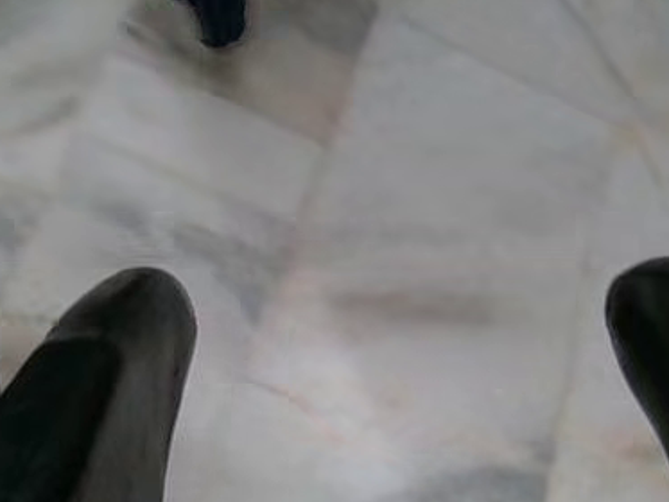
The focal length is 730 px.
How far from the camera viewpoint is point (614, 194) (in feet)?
2.811

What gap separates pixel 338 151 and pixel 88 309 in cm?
78.7

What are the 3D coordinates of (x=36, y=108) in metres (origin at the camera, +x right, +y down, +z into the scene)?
(-0.356, -0.170, 0.854)

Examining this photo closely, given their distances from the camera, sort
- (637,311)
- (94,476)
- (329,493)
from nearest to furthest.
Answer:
(94,476)
(637,311)
(329,493)

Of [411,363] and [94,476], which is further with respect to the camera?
[411,363]

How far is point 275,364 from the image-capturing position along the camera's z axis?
2.427 ft

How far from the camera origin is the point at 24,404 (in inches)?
2.41

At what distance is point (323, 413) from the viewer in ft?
2.362

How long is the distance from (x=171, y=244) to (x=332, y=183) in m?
0.196

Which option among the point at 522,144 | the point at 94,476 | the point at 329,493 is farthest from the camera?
the point at 522,144

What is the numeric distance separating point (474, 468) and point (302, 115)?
0.446m

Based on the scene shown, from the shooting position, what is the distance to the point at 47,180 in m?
0.819

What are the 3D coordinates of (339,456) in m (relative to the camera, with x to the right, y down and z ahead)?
(0.006, 0.202, 0.702)

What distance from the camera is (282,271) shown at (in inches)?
31.05

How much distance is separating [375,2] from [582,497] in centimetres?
63.5

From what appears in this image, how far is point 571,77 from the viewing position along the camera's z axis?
915mm

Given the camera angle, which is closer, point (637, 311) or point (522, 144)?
point (637, 311)

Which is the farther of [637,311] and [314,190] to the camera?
[314,190]

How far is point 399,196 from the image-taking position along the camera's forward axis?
83.9 centimetres

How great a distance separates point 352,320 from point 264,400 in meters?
0.127

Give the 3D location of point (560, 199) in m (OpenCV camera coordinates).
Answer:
(0.259, -0.058, 0.849)

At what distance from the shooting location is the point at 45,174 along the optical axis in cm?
82.1

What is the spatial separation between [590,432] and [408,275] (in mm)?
245
